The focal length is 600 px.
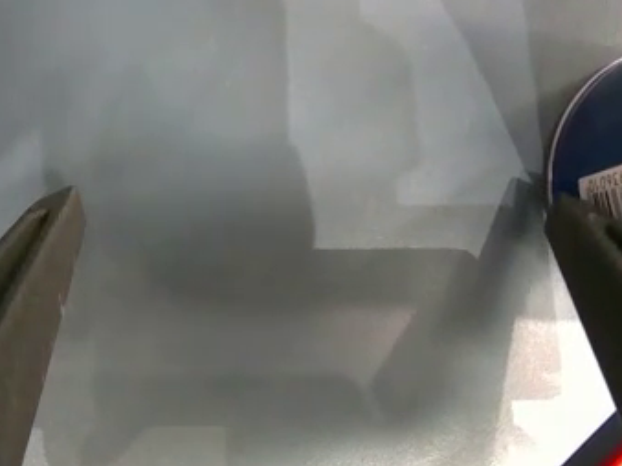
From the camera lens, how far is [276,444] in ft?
0.446

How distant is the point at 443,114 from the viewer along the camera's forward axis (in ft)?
0.474

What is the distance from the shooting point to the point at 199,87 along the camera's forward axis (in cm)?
13.9

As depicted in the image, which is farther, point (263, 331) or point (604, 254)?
point (263, 331)

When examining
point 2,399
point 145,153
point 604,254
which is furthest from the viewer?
point 145,153

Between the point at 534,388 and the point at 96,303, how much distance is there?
10.3 centimetres

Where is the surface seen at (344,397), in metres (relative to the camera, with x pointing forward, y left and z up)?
(0.138, -0.007, -0.038)

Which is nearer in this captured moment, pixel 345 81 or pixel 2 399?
pixel 2 399

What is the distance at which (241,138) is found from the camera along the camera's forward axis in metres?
0.140

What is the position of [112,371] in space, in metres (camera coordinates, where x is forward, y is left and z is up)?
(0.133, 0.045, -0.031)

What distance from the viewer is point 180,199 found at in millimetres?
137

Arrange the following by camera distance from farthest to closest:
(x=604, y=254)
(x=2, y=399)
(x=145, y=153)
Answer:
(x=145, y=153) > (x=604, y=254) > (x=2, y=399)

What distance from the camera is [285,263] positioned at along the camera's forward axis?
0.456 feet

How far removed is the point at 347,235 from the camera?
0.141 m

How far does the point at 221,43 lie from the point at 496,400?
0.344 ft

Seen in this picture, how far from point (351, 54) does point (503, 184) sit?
4.7 centimetres

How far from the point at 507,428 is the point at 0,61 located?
0.145 meters

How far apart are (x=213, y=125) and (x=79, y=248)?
0.041 metres

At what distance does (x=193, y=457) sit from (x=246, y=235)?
51mm

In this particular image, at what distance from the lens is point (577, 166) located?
0.135 meters

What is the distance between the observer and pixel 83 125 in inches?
5.37

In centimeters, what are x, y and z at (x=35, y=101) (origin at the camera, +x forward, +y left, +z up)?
(13.6, 6.4, 3.0)
